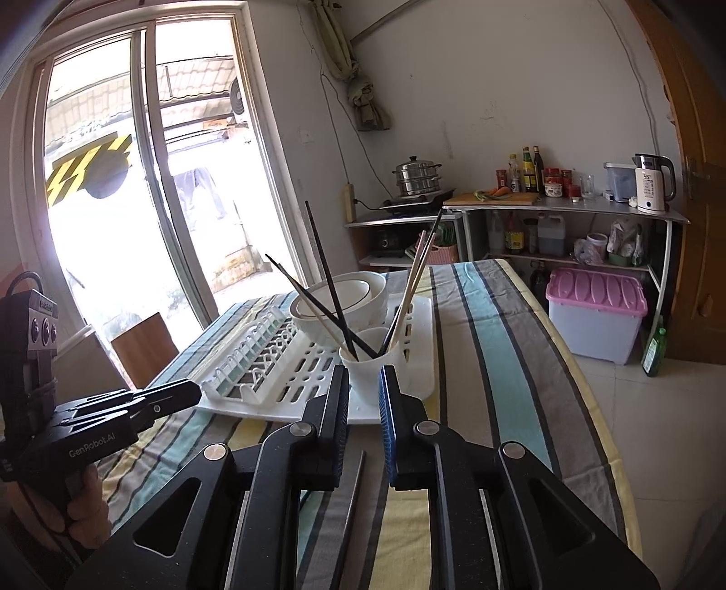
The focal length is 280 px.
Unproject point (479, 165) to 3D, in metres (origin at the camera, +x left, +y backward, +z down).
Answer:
(-0.704, -1.401, -0.825)

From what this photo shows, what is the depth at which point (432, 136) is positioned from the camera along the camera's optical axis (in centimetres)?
149.7

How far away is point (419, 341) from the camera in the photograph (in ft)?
1.238

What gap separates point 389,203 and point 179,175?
2400 mm

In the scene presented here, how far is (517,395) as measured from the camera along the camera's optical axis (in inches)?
10.14

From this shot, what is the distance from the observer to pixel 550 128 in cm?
100.9

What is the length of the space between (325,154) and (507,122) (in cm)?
108.2

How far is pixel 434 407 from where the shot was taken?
283mm

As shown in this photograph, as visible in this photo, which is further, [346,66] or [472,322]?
[346,66]

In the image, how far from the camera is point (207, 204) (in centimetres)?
260.5

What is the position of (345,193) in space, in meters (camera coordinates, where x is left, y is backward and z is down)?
(0.096, -1.595, -0.674)

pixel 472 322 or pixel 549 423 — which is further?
pixel 472 322

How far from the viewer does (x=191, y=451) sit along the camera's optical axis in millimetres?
283

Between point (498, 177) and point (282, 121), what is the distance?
4.092 ft

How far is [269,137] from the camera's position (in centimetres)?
129.7

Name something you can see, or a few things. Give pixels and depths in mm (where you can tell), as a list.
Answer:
- pink-lidded box (595,312): 894 mm
- dark stick (353,504): 199 mm
- green bottle (654,347)

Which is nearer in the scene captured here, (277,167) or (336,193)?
(277,167)

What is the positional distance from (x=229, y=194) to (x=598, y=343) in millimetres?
3564
